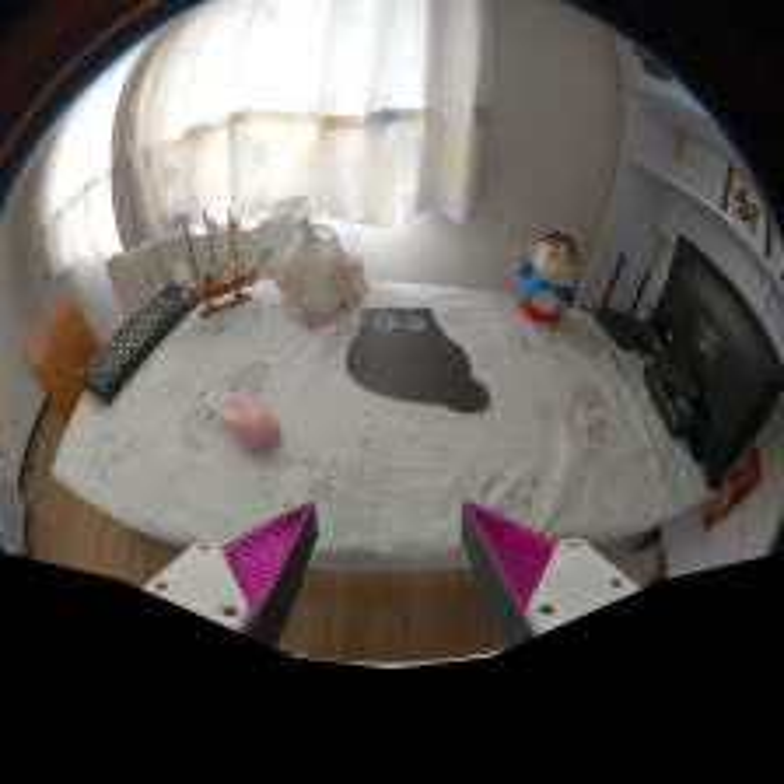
In the camera's frame, with x forward, y right, z down, what is the (x, y, z) position of the model ship in millimetres? [553, -362, -217]
What is the 3D position of the conch shell relative to the camera, given as x, y, z in millimetres with axes x forward, y right, z down? [520, -126, -226]
In millimetres, what is the displacement from the camera's optical center to the small pink mouse? Use the axes x forward, y right, z down. [384, -193, 42]
